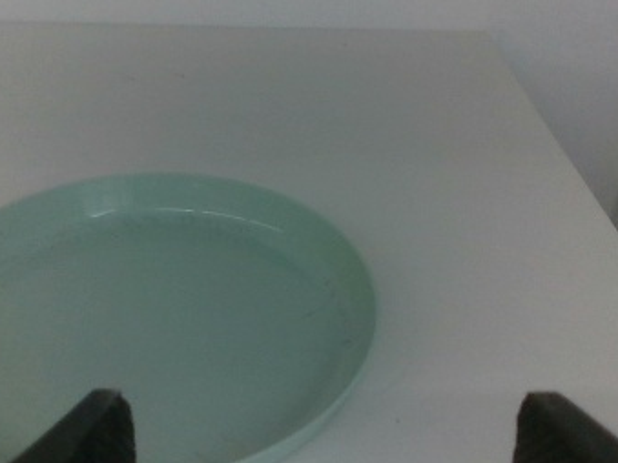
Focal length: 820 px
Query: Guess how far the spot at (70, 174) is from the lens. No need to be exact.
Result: Approx. 435 millimetres.
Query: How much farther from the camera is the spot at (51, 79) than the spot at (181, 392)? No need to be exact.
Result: Approx. 225 millimetres.
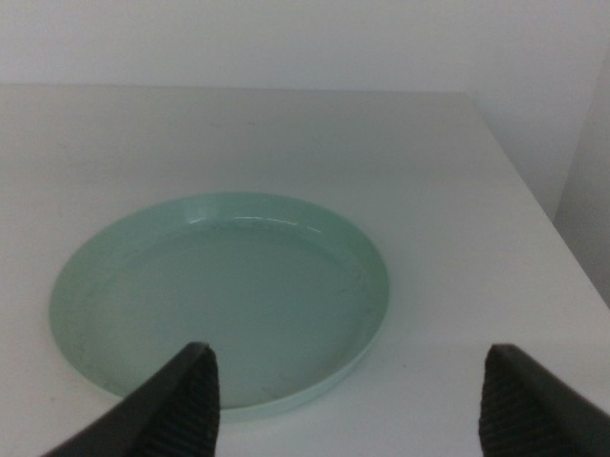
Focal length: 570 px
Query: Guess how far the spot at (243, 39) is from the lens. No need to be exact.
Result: Approx. 590 millimetres.
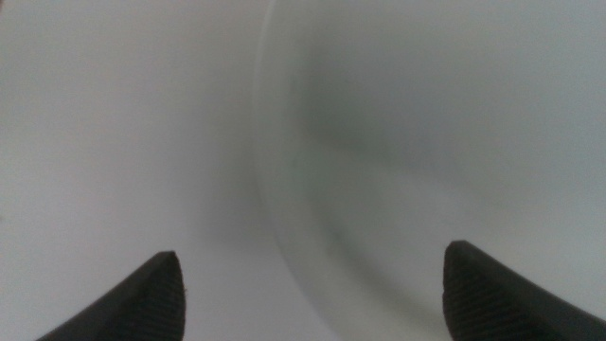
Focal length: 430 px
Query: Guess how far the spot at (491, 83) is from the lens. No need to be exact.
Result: Approx. 151 millimetres.
